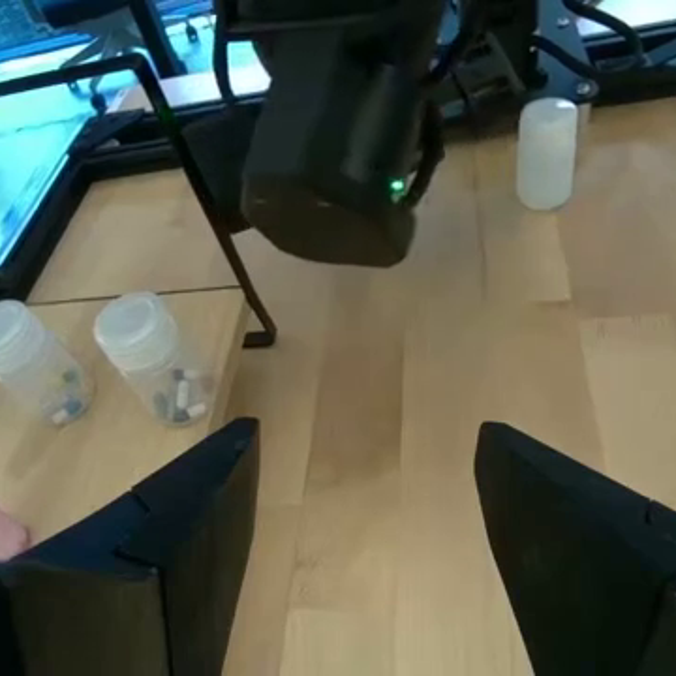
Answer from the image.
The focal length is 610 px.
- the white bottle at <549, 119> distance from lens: 34.7 centimetres.
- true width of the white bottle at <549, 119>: 3.4 centimetres.
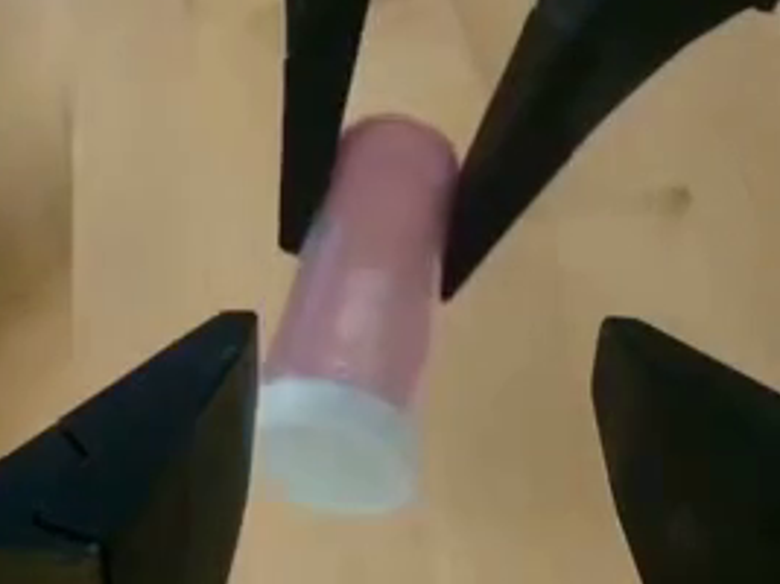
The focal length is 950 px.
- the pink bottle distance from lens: 12.6 centimetres.
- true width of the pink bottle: 2.1 centimetres.
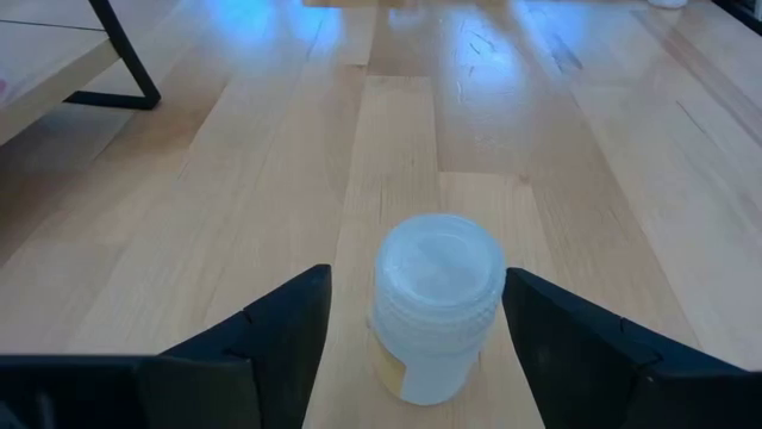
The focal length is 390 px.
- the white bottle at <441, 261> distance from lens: 9.4 centimetres.
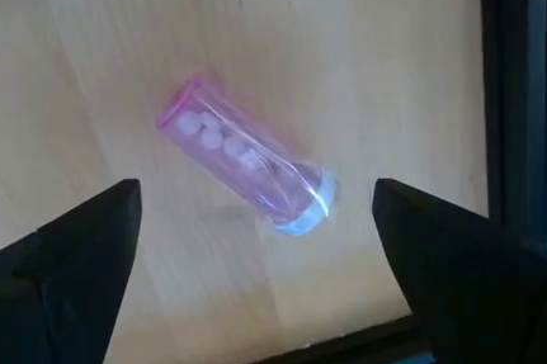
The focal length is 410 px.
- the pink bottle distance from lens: 16.3 centimetres.
